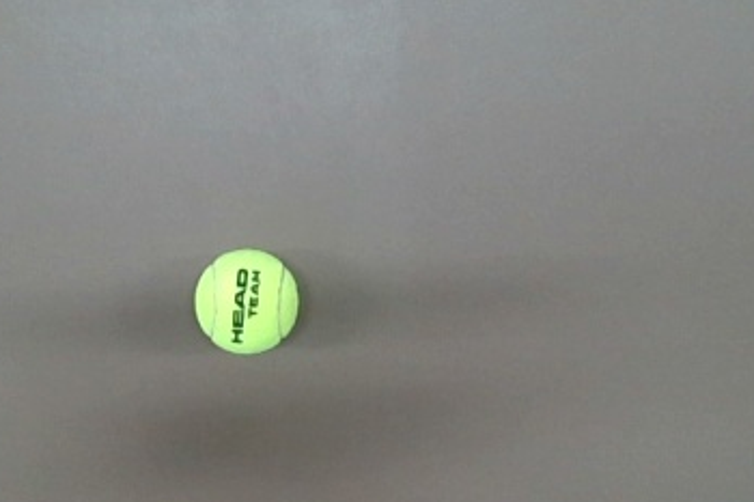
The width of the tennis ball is 6.6 cm.
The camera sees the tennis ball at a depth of 50.8 cm.
